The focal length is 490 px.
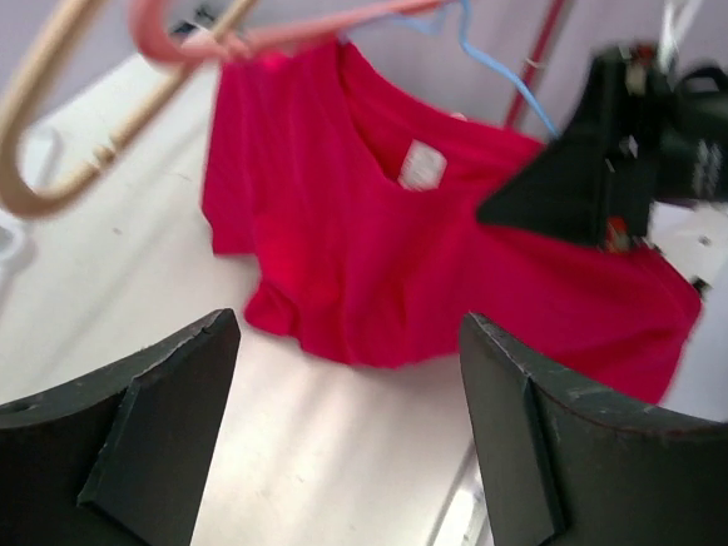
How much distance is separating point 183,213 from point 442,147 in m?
0.417

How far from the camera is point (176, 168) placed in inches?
26.43

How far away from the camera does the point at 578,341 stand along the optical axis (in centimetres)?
31.7

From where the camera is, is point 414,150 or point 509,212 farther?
point 414,150

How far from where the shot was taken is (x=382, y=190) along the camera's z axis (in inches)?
13.82

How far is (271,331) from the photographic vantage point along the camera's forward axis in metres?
0.543

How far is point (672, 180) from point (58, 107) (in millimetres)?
765

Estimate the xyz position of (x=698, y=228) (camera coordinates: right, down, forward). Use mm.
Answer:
(296, -39, 429)

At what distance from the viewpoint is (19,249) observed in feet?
1.808

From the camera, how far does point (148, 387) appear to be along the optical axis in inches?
3.63

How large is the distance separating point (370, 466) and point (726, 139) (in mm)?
405

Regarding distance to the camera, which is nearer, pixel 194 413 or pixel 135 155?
pixel 194 413

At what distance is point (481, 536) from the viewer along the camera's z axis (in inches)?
18.28

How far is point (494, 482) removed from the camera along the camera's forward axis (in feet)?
0.364

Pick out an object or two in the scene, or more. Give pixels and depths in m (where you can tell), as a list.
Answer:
- hanger (505, 74)
- pale label (420, 164): 0.339 m
- t-shirt (350, 239)

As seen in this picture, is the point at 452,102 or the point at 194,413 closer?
the point at 194,413

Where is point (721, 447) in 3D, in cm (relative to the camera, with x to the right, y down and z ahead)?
(3.2, 1.6, 4.4)

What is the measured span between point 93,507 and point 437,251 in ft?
0.990
